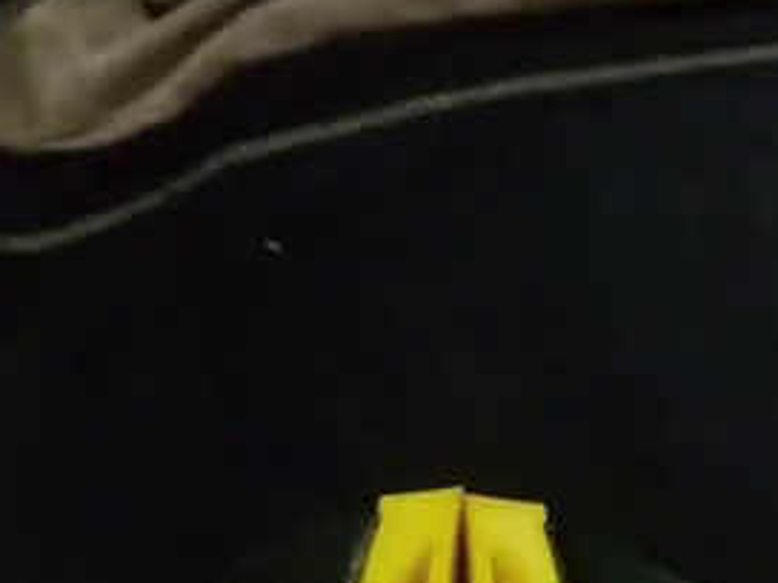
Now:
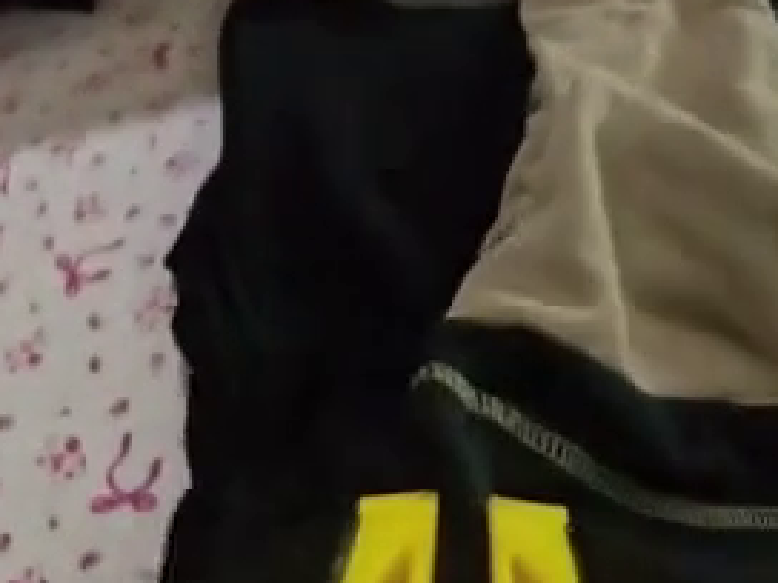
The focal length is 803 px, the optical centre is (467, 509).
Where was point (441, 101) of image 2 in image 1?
[81, 437]
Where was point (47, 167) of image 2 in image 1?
out of view
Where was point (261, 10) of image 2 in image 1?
out of view
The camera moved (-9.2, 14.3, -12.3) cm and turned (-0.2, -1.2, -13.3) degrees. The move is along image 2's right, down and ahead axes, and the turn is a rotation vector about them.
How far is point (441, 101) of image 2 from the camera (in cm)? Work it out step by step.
Match in image 1: (81, 437)
Lens distortion: too large to triangulate
Depth ≈ 35.0 cm
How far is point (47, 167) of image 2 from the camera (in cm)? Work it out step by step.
Match in image 1: out of view, so can't triangulate
Depth ≈ 33.6 cm
